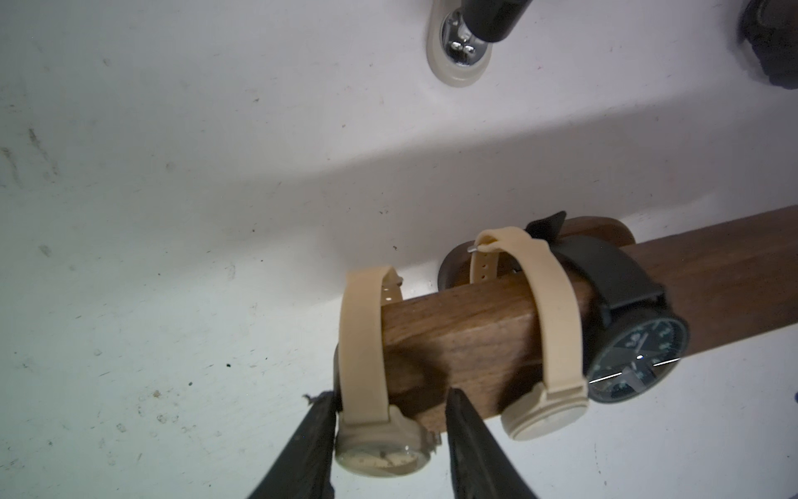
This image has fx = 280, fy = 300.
Gripper aimed at the black watch at <635, 354>, within 5 cm? Answer: nope
i need the depth for the black watch at <635, 354>
In cm, please. Answer: 9.5 cm
To line the hand up with the beige watch at <379, 453>, how far left or right, and how far up or down in cm? Answer: 0.4 cm to the left / 0.1 cm down
